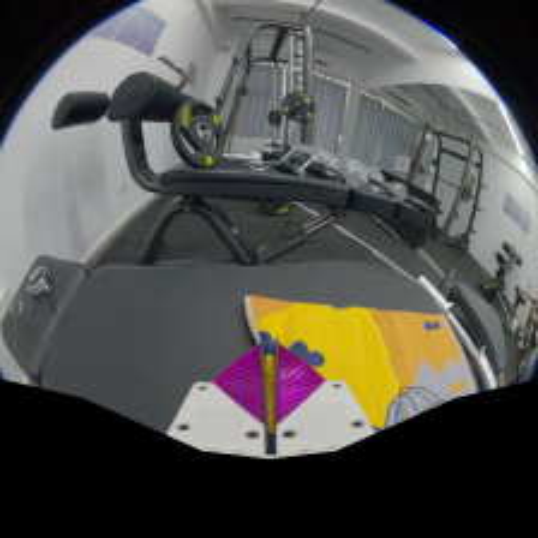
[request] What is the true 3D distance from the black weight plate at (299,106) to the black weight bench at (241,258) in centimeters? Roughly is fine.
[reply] 160 centimetres
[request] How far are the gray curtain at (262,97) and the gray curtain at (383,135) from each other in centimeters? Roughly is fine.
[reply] 301 centimetres
